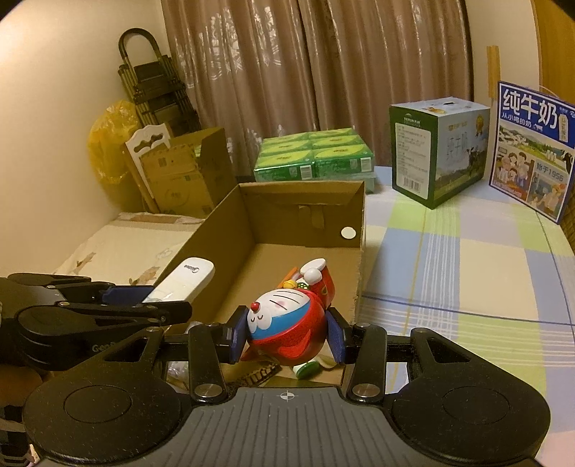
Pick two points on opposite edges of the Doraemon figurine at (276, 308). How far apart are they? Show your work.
Real size ~ 3.5 cm
Endpoints: (251, 305), (324, 315)
Apparent size = sqrt((324 - 251)**2 + (315 - 305)**2) = 74 px
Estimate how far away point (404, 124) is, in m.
0.462
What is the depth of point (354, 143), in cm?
60.0
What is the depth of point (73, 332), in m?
0.092
